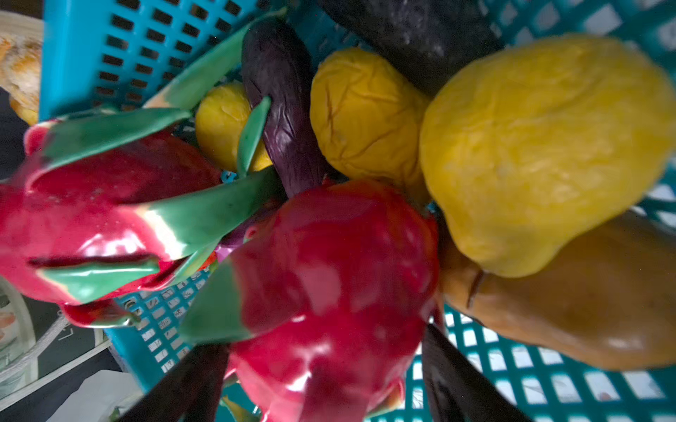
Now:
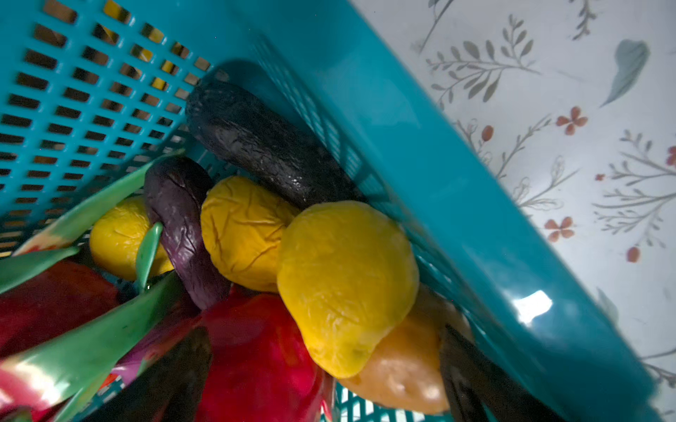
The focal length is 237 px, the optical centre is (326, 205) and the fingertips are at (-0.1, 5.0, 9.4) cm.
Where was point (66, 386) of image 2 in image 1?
[185, 245]
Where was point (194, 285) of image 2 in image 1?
[290, 176]
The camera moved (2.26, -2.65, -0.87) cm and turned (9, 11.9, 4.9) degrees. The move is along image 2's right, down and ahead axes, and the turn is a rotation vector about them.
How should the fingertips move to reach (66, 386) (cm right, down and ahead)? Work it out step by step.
In image 1: (185, 245)
Lens distortion: small, but non-square pixels can throw off triangulation
Depth by eye ≈ 10.7 cm
Right of the camera ≈ -11.7 cm
Down from the camera ≈ 7.7 cm
Offset = (right, down, depth) - fingertips = (-11.7, 7.7, 10.7) - (-0.1, 5.0, 9.4) = (-11.6, 2.7, 1.3) cm
Between the fingers? no
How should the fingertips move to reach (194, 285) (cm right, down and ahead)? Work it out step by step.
In image 1: (290, 176)
Lens distortion: small, but non-square pixels can throw off triangulation
Depth by eye ≈ 13.1 cm
Right of the camera ≈ -7.3 cm
Down from the camera ≈ 4.1 cm
Offset = (right, down, depth) - fingertips = (-7.3, 4.1, 13.1) - (-0.1, 5.0, 9.4) = (-7.2, -0.9, 3.7) cm
Between the fingers? no
